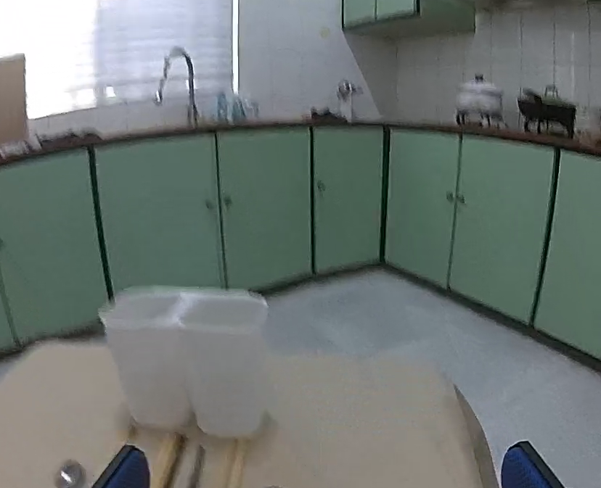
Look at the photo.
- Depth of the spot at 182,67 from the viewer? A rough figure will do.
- approximately 7 feet
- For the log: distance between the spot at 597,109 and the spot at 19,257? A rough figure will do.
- approximately 7 feet
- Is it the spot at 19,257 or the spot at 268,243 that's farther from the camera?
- the spot at 268,243
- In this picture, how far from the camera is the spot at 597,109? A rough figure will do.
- approximately 4 feet
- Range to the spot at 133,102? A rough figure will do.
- approximately 7 feet
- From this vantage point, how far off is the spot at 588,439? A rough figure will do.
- approximately 3 feet
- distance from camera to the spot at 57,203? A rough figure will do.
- approximately 5 feet
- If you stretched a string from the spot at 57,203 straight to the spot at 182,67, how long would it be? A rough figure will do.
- approximately 3 feet
